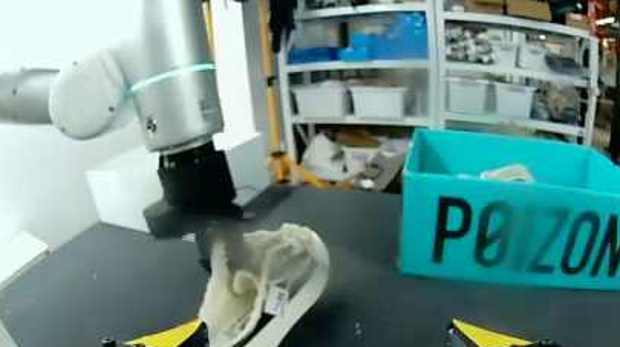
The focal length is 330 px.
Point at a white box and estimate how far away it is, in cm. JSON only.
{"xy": [378, 103], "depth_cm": 223.4}
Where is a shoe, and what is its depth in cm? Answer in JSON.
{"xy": [253, 306], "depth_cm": 35.3}
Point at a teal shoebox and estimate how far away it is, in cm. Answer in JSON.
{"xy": [576, 227], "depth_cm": 34.4}
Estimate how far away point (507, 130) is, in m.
2.02
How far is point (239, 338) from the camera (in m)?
0.33
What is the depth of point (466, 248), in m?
0.42
